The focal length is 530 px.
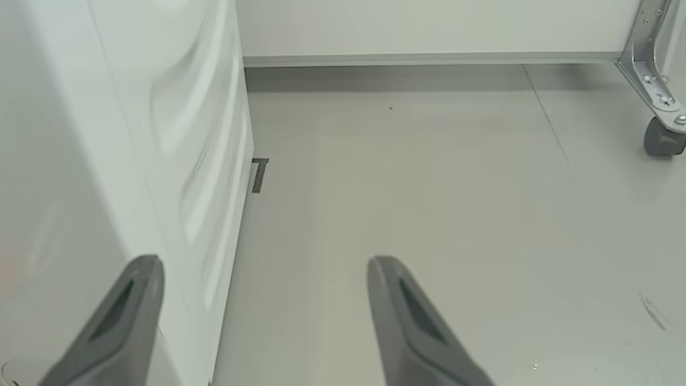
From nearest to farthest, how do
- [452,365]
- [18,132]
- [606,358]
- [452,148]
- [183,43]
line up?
[452,365] < [18,132] < [183,43] < [606,358] < [452,148]

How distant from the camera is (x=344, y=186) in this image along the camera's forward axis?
2.543 ft

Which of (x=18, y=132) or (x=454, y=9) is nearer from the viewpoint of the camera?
(x=18, y=132)

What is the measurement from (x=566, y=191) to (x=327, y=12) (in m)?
0.430

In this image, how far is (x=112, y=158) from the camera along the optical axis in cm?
28.2

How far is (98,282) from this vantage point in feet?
1.028

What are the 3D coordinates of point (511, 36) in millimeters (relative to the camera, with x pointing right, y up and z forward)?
(242, 233, 885)

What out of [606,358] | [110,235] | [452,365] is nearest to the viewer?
[452,365]

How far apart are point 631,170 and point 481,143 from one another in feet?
0.654

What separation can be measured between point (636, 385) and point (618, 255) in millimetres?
181

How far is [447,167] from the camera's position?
811mm

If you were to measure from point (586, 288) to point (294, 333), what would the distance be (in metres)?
0.335

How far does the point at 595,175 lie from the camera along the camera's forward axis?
798 millimetres

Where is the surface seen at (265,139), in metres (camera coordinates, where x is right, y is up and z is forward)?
(-0.131, 0.089, 0.860)

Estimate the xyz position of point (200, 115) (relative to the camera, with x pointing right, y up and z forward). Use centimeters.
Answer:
(-13.5, 7.4, 48.5)

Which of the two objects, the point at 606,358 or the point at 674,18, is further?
the point at 674,18

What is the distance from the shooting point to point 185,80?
0.446 meters

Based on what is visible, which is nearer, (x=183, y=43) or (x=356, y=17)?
(x=183, y=43)

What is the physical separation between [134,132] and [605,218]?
62.1 centimetres

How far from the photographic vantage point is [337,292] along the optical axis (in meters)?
0.621

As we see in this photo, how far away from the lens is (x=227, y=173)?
59.9 centimetres

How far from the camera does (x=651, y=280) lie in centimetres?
65.3

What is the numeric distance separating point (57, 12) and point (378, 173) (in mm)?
599
